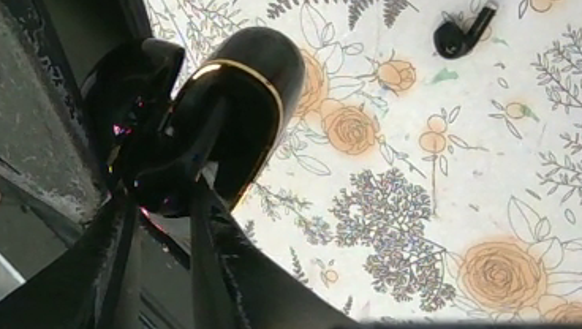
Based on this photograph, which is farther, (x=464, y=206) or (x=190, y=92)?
(x=464, y=206)

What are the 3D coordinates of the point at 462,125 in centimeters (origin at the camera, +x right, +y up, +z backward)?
(8.3, 2.0, -36.0)

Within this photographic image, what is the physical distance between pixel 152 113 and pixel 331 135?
259mm

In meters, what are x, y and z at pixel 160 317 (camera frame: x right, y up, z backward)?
(-0.091, -0.105, -0.473)

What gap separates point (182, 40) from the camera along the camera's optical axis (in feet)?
1.308

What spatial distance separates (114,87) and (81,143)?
1.3cm

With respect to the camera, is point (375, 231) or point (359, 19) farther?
point (375, 231)

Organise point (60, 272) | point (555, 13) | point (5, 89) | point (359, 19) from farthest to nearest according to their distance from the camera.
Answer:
1. point (359, 19)
2. point (555, 13)
3. point (5, 89)
4. point (60, 272)

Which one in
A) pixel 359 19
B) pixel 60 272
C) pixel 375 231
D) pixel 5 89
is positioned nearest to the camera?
pixel 60 272

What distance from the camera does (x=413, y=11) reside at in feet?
1.144

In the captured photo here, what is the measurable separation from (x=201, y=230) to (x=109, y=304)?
0.033 meters

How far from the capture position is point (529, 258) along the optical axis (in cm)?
37.2

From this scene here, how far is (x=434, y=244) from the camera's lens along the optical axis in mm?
387

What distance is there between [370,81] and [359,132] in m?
0.029

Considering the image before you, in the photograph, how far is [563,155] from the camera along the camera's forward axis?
34.9cm

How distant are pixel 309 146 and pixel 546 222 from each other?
0.123 m

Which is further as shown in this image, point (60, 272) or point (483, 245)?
point (483, 245)

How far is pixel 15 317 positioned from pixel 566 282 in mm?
339

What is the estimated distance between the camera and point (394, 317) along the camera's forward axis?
41.0cm

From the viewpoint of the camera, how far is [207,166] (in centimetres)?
14.3

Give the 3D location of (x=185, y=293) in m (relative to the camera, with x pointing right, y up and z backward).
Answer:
(-0.072, -0.086, -0.459)

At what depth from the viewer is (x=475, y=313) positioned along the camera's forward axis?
1.286 ft

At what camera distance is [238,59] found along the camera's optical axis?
138mm
